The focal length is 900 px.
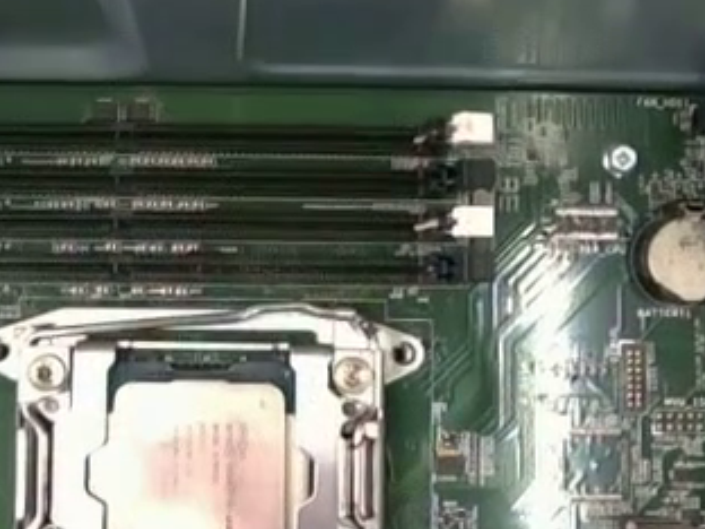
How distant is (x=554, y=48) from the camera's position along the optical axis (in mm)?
199

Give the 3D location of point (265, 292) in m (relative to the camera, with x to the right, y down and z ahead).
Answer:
(-0.020, 0.007, 0.207)

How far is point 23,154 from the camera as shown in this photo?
20.2 cm

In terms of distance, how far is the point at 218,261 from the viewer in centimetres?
20.6

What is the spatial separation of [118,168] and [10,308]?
4.1 centimetres

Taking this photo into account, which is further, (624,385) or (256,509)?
(624,385)

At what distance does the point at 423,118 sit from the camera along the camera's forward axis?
213 millimetres

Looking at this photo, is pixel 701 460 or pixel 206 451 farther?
pixel 701 460

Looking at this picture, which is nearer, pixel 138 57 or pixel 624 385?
pixel 138 57

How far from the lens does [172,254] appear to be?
0.672 ft

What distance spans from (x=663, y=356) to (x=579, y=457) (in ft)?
0.103

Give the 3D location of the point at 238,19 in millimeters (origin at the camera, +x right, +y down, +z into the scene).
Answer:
(-23, -48, 176)

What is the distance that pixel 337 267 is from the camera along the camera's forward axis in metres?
0.209

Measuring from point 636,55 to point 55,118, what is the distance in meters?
0.131

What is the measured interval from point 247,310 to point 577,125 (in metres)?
0.091

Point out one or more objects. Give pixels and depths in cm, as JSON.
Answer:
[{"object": "cpu cover", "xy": [48, 487], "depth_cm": 19.4}, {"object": "green motherboard", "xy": [586, 419], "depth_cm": 21.7}]

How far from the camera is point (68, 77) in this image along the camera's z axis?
207mm

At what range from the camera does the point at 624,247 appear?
0.729ft
